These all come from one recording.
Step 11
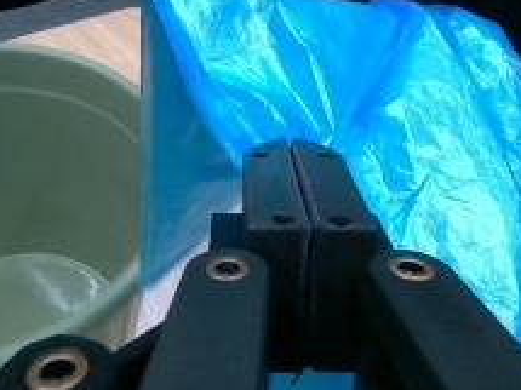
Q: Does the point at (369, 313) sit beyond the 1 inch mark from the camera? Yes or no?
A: yes
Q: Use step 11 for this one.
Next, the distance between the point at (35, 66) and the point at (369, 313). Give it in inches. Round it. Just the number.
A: 12
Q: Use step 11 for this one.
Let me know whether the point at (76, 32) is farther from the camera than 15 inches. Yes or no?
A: yes
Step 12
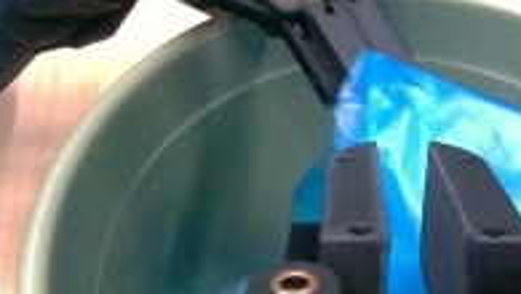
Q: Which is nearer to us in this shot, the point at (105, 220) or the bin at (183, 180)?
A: point at (105, 220)
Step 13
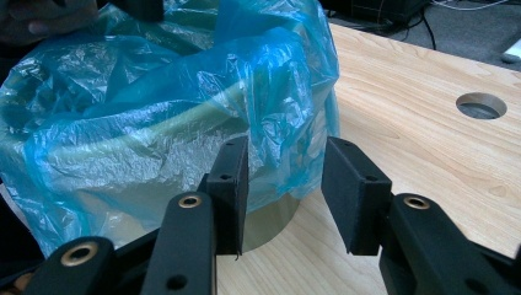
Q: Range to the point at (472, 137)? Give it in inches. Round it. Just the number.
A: 12
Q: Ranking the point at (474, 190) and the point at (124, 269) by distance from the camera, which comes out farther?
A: point at (474, 190)
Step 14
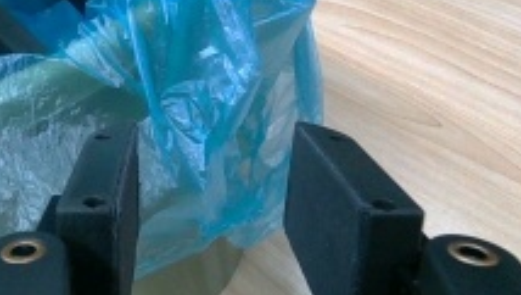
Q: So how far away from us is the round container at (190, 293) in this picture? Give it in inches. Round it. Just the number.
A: 10
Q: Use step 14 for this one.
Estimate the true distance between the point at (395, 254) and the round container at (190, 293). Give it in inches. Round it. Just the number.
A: 8
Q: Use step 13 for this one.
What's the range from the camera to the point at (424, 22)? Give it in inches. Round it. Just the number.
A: 60
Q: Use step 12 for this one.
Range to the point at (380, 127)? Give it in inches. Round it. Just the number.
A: 5
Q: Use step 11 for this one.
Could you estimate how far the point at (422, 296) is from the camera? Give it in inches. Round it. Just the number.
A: 3
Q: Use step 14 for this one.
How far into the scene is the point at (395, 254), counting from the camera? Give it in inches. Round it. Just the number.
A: 3
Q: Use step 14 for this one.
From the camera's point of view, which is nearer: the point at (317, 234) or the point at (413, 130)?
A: point at (317, 234)
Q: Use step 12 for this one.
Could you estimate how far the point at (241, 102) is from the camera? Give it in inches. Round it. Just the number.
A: 9
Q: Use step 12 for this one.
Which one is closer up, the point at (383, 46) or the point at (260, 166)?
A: point at (383, 46)
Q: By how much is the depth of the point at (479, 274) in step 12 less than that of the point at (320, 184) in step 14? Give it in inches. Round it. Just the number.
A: 1
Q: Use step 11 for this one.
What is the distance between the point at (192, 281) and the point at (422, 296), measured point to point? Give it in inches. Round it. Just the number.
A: 1
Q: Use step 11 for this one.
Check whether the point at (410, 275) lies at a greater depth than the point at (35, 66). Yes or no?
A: no
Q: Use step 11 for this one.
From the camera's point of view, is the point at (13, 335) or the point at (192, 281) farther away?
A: point at (13, 335)
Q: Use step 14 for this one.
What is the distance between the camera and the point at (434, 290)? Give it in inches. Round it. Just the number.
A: 3
